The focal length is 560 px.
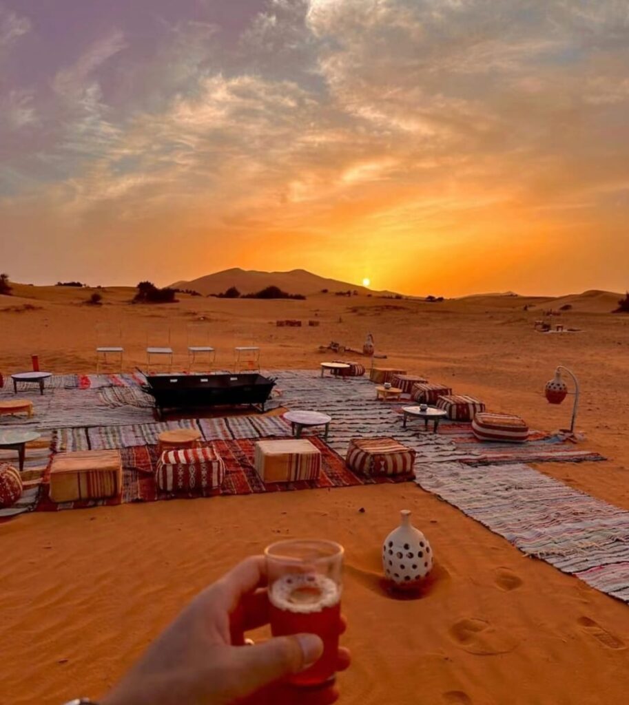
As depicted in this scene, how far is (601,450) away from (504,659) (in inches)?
283

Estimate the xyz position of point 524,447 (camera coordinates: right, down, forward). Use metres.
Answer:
(3.91, 1.78, 10.48)

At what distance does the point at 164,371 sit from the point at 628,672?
640 inches

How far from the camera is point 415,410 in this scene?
37.2ft

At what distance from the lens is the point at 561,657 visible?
4605 mm

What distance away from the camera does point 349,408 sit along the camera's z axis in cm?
1340

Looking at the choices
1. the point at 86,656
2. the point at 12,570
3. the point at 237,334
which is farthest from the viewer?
the point at 237,334

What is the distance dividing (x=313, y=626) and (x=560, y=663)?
3.99 m

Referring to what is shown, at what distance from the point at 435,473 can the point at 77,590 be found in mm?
5602

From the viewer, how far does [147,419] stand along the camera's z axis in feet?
40.2

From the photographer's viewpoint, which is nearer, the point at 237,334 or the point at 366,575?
the point at 366,575

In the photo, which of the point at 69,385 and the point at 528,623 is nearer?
the point at 528,623

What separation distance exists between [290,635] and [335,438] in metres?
9.42

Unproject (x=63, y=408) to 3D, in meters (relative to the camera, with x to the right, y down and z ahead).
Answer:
(-5.73, 1.28, 12.86)

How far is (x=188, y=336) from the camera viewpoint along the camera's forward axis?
30.5 m

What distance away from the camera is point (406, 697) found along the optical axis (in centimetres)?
412

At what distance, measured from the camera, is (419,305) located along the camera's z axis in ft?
171

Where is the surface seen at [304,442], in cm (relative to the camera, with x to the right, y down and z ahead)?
(-17, 145, 909)

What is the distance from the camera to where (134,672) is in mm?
1392

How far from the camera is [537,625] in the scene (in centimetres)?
504

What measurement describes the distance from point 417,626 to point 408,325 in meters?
33.3

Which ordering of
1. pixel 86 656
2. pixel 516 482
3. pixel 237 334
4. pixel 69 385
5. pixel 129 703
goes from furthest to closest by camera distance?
pixel 237 334 > pixel 69 385 > pixel 516 482 > pixel 86 656 > pixel 129 703

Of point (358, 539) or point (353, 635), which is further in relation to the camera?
point (358, 539)
